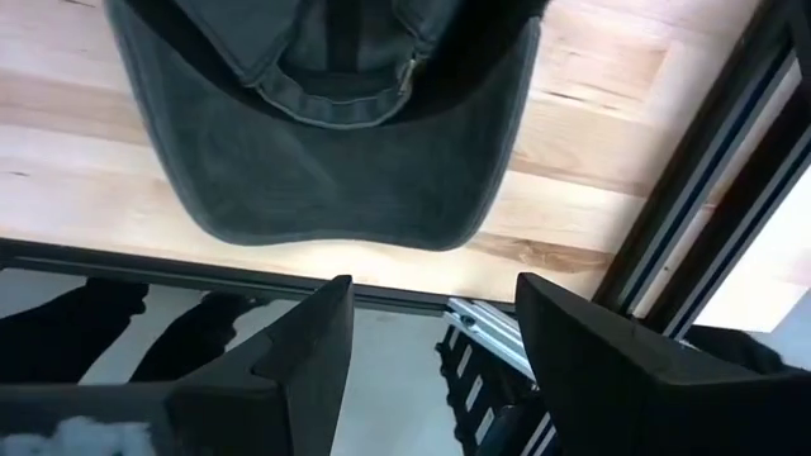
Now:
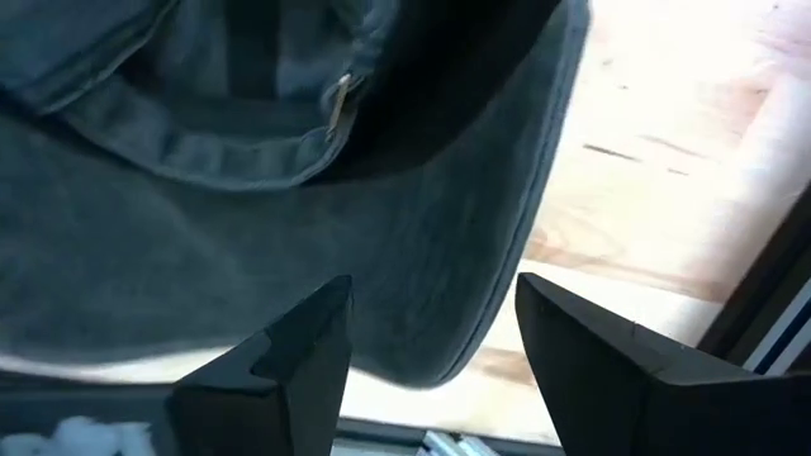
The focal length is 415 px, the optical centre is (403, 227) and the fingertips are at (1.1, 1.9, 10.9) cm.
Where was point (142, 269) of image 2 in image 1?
[279, 182]
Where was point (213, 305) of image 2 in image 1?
[316, 209]
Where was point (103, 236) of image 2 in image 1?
[263, 157]
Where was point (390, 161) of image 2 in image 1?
[430, 107]
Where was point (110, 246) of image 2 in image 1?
[266, 164]
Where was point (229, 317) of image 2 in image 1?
[327, 217]
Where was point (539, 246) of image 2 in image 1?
[522, 162]
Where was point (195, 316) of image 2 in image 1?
[306, 217]
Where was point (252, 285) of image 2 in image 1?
[342, 193]
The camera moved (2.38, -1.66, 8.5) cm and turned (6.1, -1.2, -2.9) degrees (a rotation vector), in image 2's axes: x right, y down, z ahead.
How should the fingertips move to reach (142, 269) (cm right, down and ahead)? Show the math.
Same point in image 1: (279, 182)
Lens distortion: small
Without the rotation = (279, 182) rotated by (-6.1, 1.2, 2.9) degrees = (290, 221)
Parallax in x = 290 - 142 = 148 px
Pixels from centre = 290 - 403 = -113 px
Depth = (focal length · move right - pixels from centre · move ahead) / parallax = (415 · 2.38 - (-113) · 8.5) / 148 = (987.7 - (-960.5)) / 148 = 1948.2 / 148 = 13.2 cm
Right of the camera = (x - centre x) · depth / focal length = (142 - 403) · 13.2 / 415 = -8.3 cm
Down from the camera = (y - centre y) · depth / focal length = (269 - 227) · 13.2 / 415 = 1.3 cm
Offset = (right, down, depth) - fingertips = (-8.3, 1.3, 13.2) - (1.1, 1.9, 10.9) = (-9.4, -0.6, 2.3) cm
Would the fingertips close on that exact spot? no
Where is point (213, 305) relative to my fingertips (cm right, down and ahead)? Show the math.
Same point in image 1: (316, 209)
Lens distortion: small
Without the rotation = (316, 209) rotated by (-6.1, 1.2, 2.9) degrees = (325, 249)
Parallax in x = 325 - 213 = 112 px
Pixels from centre = 325 - 403 = -78 px
Depth = (focal length · move right - pixels from centre · move ahead) / parallax = (415 · 2.38 - (-78) · 8.5) / 112 = (987.7 - (-663)) / 112 = 1650.7 / 112 = 14.7 cm
Right of the camera = (x - centre x) · depth / focal length = (213 - 403) · 14.7 / 415 = -6.7 cm
Down from the camera = (y - centre y) · depth / focal length = (305 - 227) · 14.7 / 415 = 2.8 cm
Offset = (right, down, depth) - fingertips = (-6.7, 2.8, 14.7) - (1.1, 1.9, 10.9) = (-7.8, 0.9, 3.8) cm
Would the fingertips close on that exact spot? no
